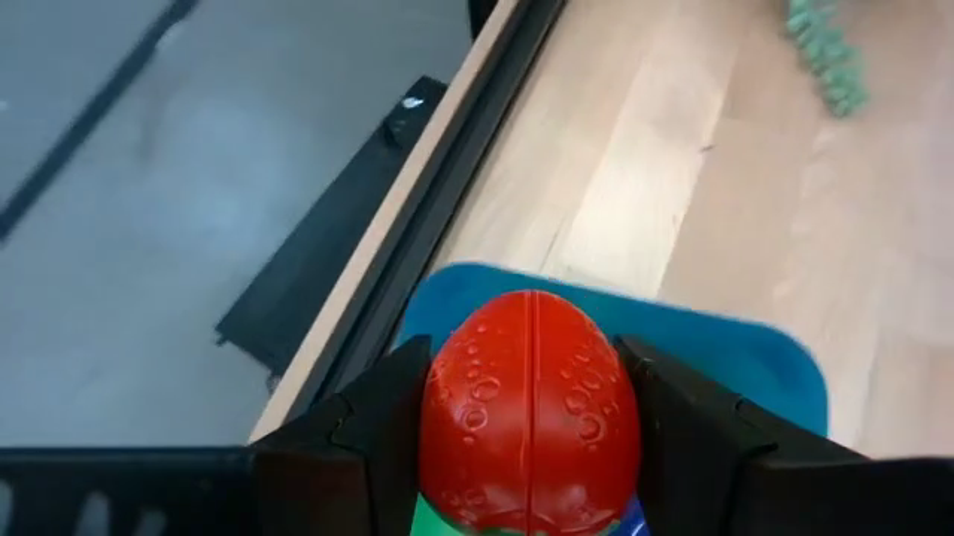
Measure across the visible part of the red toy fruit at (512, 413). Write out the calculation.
True span ≈ 3.6 cm
Edges: (422, 413), (635, 413)
Apparent span = 635 - 422 = 213 px
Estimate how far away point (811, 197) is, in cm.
23.2
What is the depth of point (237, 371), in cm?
107.1
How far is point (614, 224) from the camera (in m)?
0.231
